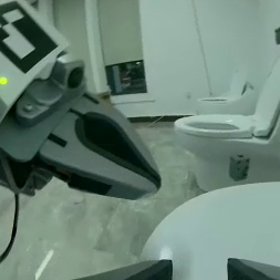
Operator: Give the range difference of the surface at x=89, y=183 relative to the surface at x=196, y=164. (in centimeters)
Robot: -82.7 centimeters
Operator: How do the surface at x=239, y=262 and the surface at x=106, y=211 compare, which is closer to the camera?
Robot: The surface at x=239, y=262
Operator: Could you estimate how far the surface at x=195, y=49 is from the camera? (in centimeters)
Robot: 203.6 centimeters
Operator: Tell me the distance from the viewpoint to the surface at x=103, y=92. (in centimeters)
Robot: 267.8 centimeters
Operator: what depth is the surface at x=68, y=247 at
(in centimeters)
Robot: 75.3 centimeters
